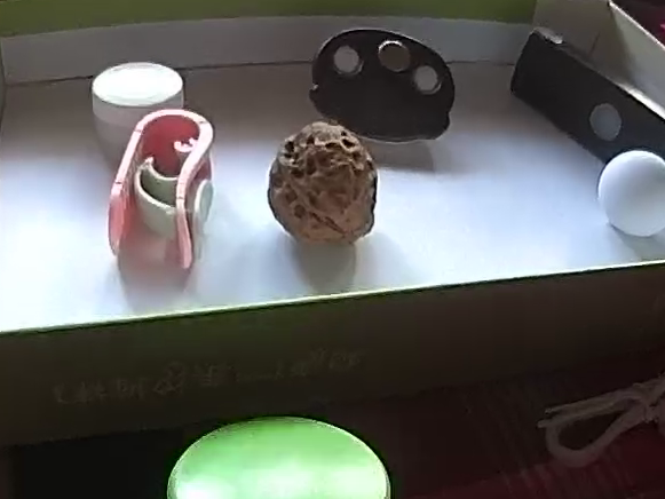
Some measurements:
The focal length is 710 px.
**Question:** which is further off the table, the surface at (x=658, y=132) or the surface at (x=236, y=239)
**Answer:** the surface at (x=658, y=132)

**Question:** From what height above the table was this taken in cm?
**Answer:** 12.8 centimetres

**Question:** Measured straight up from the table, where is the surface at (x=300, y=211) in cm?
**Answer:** 1.7 centimetres

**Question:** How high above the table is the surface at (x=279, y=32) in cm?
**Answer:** 1.7 centimetres

